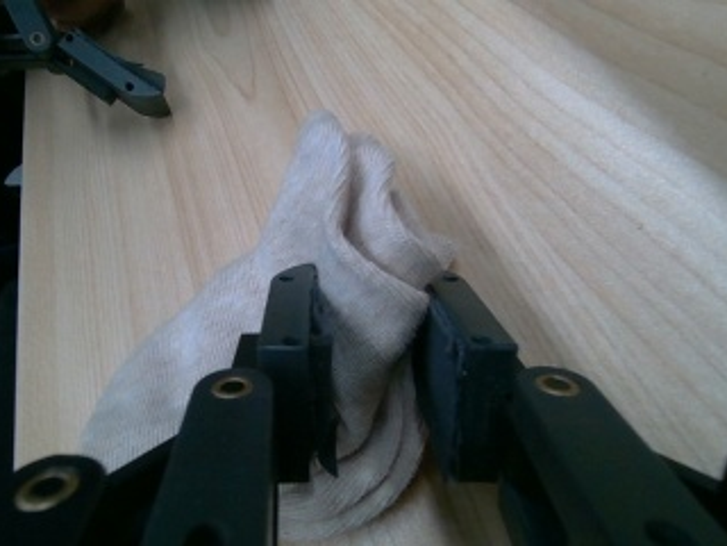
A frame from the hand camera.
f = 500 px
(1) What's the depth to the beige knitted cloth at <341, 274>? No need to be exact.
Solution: approx. 9 cm
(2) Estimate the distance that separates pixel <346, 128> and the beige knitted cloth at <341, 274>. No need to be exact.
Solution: approx. 8 cm
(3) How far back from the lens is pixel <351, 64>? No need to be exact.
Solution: approx. 16 cm
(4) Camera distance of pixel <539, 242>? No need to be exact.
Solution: approx. 11 cm
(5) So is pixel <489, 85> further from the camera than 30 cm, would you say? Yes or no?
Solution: no
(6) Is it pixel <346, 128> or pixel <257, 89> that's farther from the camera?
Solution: pixel <257, 89>
